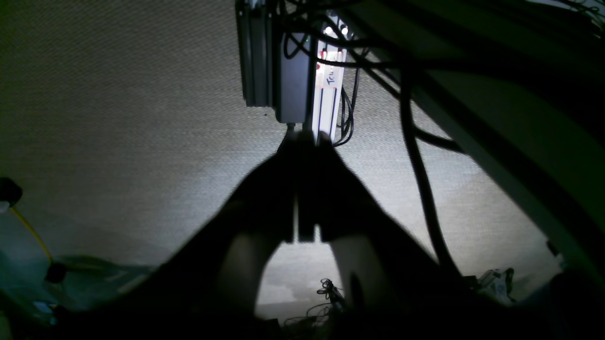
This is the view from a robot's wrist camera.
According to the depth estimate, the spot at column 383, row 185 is 879 mm from the camera.
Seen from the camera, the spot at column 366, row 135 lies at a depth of 728 mm.
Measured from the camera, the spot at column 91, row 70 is 533 mm away.
